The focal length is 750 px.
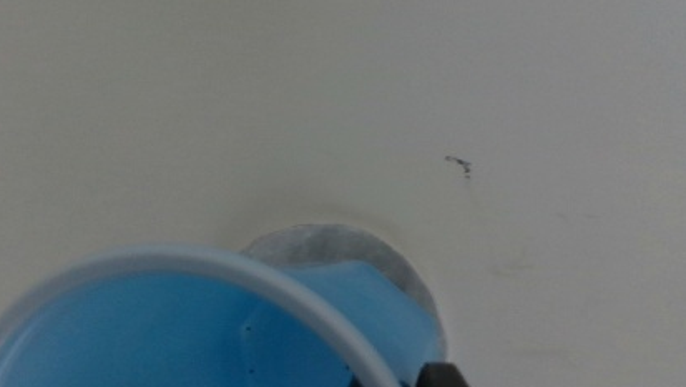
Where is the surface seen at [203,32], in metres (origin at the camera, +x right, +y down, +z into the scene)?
(-0.049, -0.056, 0.268)

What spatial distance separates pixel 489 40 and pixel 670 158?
0.232 feet

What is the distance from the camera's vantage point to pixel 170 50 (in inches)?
10.62

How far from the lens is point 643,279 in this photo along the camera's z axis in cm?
23.9

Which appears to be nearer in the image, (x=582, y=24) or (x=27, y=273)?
(x=582, y=24)

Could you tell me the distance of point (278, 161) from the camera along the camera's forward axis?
10.26 inches

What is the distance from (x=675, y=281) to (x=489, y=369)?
0.066 metres

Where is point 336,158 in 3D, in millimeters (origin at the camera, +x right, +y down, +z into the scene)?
(-2, -12, 260)

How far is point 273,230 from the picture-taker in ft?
0.858

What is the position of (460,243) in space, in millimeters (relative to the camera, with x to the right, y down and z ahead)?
(40, 17, 252)

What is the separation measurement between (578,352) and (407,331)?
0.183 feet

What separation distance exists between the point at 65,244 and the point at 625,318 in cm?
19.4

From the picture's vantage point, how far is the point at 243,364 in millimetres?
181

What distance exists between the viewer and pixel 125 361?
156 mm

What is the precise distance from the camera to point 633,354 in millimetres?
238

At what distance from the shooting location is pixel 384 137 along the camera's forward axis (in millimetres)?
259

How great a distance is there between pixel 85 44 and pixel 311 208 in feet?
0.335

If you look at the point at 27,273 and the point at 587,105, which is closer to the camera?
the point at 587,105

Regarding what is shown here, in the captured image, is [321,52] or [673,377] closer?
[673,377]

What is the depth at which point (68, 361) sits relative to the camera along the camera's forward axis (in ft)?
0.484

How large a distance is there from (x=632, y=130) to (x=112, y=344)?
0.576 feet
